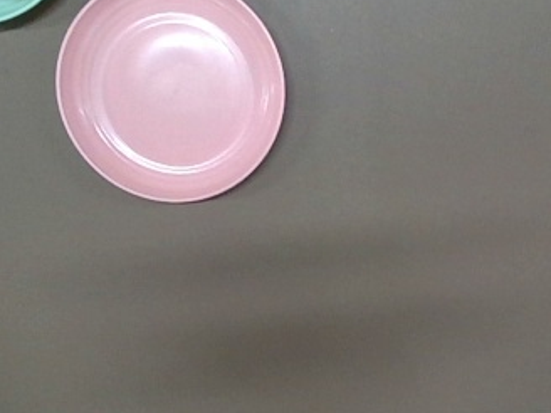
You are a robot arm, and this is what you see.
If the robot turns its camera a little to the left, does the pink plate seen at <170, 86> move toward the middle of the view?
yes
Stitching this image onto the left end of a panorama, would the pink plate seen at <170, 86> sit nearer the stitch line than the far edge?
no
